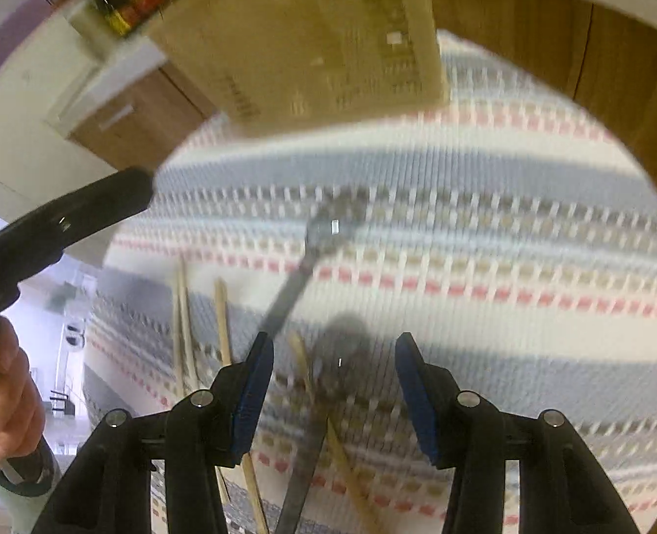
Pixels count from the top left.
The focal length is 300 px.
1. What's the depth of the basket located at (308, 38) in this frame in inches? Answer in a sentence.
The basket located at (308, 38) appears at a camera distance of 5.7 in.
2. What's the depth of point (142, 300) in this frame in inches? Answer in a sentence.
Point (142, 300) appears at a camera distance of 9.8 in.
3. What's the depth of point (425, 226) in this frame in inches? Answer in a sentence.
Point (425, 226) appears at a camera distance of 6.7 in.
4. What's the depth of point (567, 211) in this frame in inches? Answer in a sentence.
Point (567, 211) appears at a camera distance of 5.4 in.
